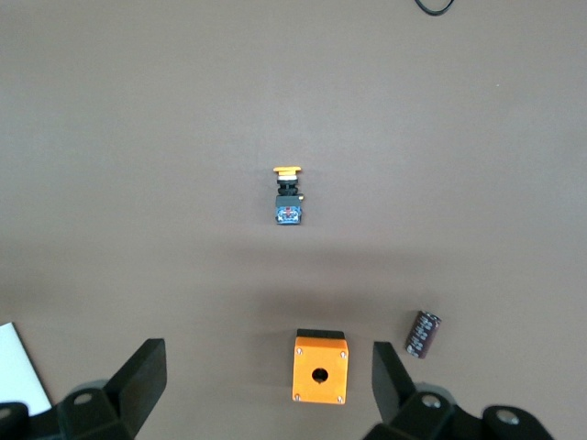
The photo places the orange cube at <320, 367> at a depth of 47.3 centimetres.
The range from the camera to the button at <289, 197> is 49.1 centimetres.
The distance between the lens and the spot at pixel <302, 137> is 50.8 centimetres.
In the real scene, the spot at pixel <59, 78> and the button at <289, 197> are separated by 38.3 centimetres, point to point.
The spot at pixel <371, 126> lies at roughly 50.1 centimetres from the camera.
The distance of the spot at pixel <371, 126> from the orange cube at <320, 367> is about 33.9 centimetres.
